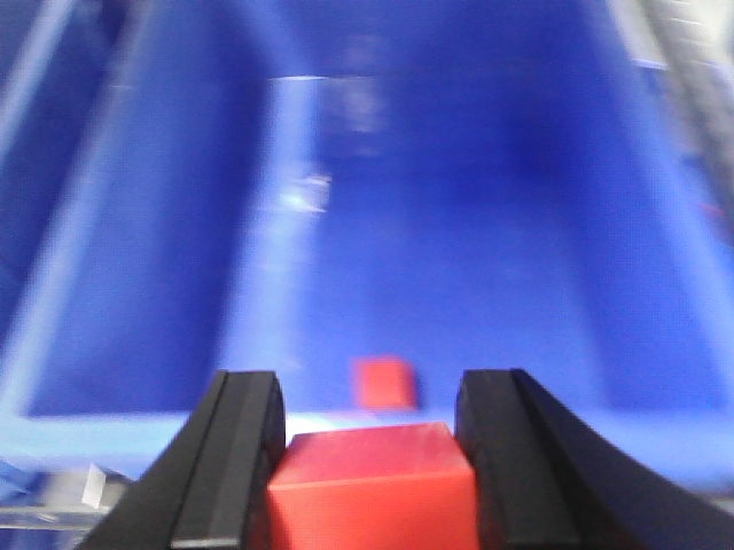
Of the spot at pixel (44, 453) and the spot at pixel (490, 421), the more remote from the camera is the spot at pixel (44, 453).
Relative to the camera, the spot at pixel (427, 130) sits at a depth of 55.5 cm.
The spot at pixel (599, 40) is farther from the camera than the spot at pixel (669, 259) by 11.0 cm.
